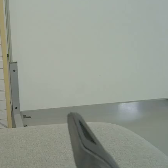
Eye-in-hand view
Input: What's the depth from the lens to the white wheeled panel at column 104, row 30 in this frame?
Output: Close to 1077mm.
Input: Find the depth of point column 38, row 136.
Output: It's about 364mm away.
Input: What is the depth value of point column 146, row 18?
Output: Estimated at 1146mm.
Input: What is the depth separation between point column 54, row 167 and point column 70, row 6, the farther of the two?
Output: Around 680mm, I think.
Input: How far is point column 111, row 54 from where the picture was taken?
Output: About 1137mm from the camera.
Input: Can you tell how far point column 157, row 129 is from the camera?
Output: Roughly 1132mm from the viewpoint.
